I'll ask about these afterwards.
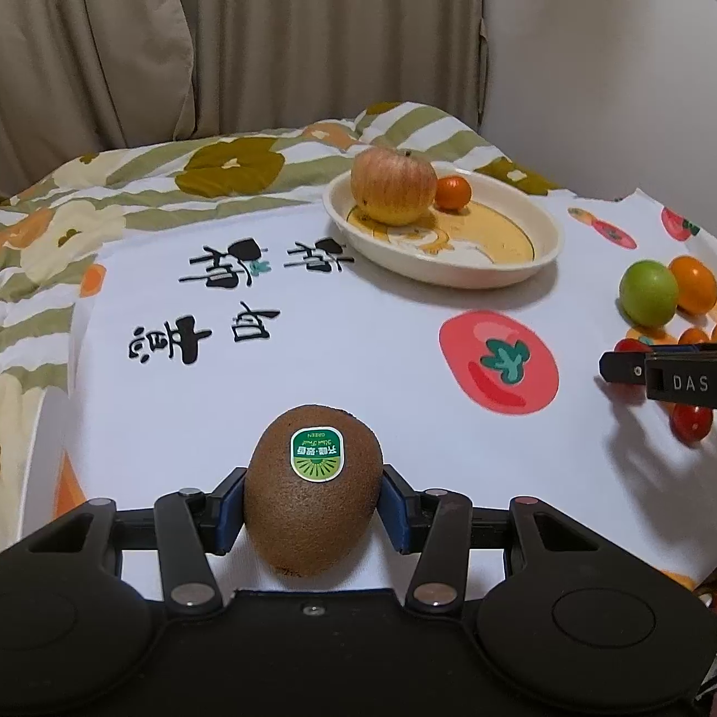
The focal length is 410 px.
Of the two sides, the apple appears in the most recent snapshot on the right.
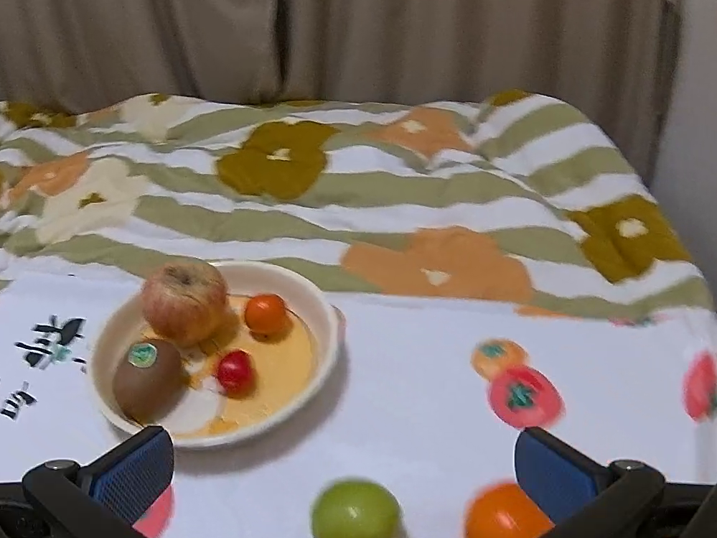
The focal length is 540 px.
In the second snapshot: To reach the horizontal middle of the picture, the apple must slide right.
